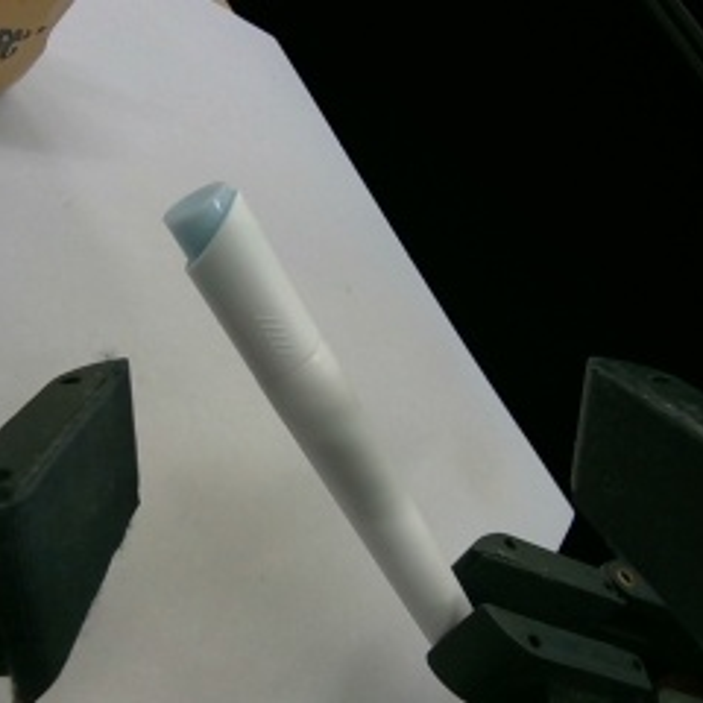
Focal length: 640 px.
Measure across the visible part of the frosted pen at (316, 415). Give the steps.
Actual size ≈ 1.2 cm
Opposite edges: (290, 431), (354, 394)
Apparent size = √((354 − 290)² + (431 − 394)²) = 74 px
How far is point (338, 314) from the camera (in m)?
0.382
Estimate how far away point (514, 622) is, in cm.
12.9
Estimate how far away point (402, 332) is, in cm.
44.6
